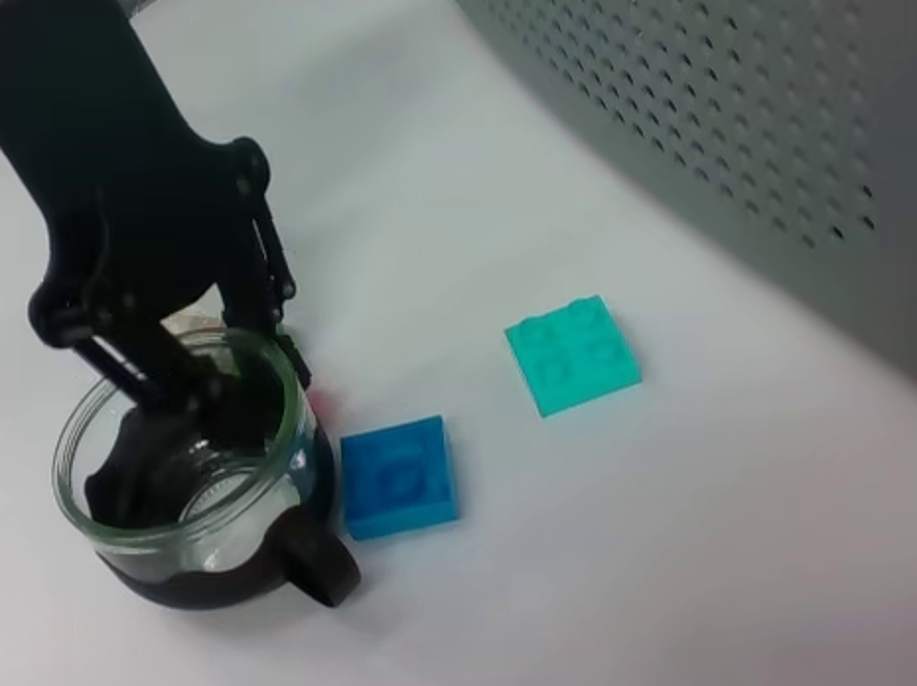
To grasp the teal block at pixel (574,357), what opening width is needed? Reply in plain English.
Answer:
Around 31 millimetres, I'd say.
How far from the camera would you say the teal block at pixel (574,357) is? Reply in plain English.
Answer:
Maybe 361 millimetres.
